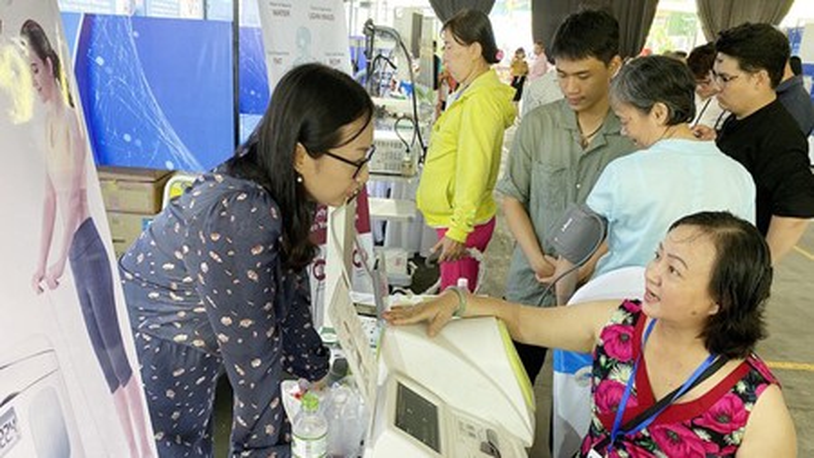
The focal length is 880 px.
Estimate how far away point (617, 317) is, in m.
2.064
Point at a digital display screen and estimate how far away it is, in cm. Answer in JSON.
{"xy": [418, 417], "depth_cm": 175.5}
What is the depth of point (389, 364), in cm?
190.7
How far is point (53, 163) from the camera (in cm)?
118.1
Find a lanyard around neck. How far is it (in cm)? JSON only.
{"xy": [664, 406], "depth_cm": 190.4}
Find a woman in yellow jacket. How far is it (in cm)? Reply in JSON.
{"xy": [467, 147], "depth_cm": 313.8}
